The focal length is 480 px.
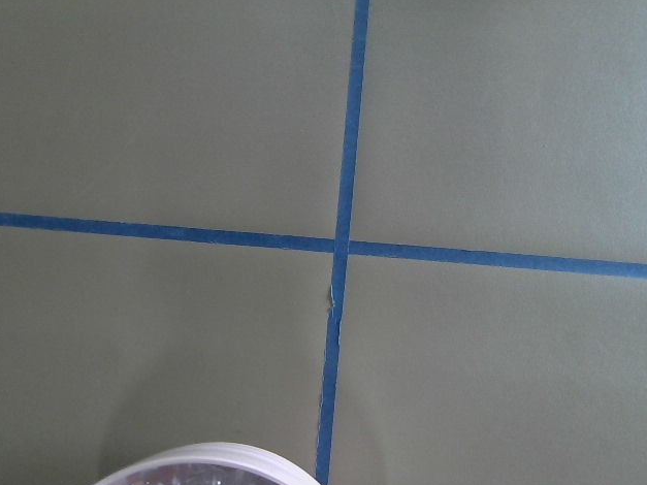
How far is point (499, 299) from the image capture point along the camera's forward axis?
1.113 feet

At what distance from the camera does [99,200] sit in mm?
355

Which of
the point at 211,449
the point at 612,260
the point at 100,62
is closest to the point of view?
the point at 211,449

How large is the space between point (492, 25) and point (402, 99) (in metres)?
0.08

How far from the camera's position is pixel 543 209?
1.112 feet

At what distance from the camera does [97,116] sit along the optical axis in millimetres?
357

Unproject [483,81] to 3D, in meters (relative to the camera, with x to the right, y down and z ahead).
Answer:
(0.115, -0.117, 0.343)

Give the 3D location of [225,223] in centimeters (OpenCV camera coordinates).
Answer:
(-7.2, -1.4, 35.0)

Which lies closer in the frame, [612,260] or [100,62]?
[612,260]

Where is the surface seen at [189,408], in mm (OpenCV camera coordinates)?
(-98, 121, 348)

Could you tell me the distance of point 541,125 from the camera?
1.116ft

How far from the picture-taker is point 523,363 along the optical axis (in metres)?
0.34

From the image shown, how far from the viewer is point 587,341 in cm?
33.5

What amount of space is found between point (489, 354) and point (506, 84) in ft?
0.64

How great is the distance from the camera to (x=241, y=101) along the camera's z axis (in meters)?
0.35

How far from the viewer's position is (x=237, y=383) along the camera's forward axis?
1.139 feet

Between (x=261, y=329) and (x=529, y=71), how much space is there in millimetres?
269

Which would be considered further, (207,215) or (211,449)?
(207,215)

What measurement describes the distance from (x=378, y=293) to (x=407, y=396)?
0.250 feet

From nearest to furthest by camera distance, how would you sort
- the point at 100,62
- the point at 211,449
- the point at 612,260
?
the point at 211,449 → the point at 612,260 → the point at 100,62

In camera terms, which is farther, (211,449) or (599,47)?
(599,47)

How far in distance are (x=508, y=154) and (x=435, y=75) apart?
7.7cm

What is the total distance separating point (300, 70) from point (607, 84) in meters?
0.22
